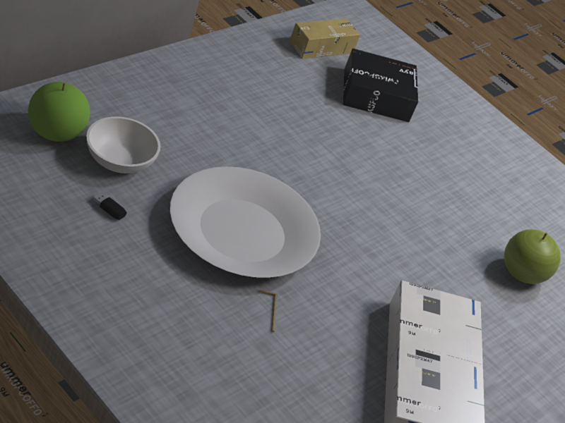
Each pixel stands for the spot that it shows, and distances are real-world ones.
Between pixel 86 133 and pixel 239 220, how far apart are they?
212 mm

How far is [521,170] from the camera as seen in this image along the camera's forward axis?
1.515 m

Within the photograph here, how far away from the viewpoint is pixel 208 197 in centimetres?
129.8

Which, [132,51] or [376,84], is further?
[132,51]

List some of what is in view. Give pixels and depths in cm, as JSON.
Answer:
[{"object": "box", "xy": [381, 85], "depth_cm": 150.2}, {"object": "plug", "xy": [110, 206], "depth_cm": 124.1}]

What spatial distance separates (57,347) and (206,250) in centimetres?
20.9

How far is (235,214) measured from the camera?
1.295 m

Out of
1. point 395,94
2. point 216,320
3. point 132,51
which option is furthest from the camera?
point 132,51

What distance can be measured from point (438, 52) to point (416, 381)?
6.173ft

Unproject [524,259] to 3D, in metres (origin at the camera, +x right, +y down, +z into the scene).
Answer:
(0.281, 0.056, 1.315)

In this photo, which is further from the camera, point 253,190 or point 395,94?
point 395,94

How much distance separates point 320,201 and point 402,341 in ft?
0.820

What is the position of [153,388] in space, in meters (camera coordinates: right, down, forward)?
(-0.125, 0.171, 1.094)

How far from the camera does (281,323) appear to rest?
47.20 inches

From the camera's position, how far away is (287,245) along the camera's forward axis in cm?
127.9

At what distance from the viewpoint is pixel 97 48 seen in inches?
75.97

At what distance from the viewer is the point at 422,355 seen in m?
1.166

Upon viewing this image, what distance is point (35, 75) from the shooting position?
186.9 cm
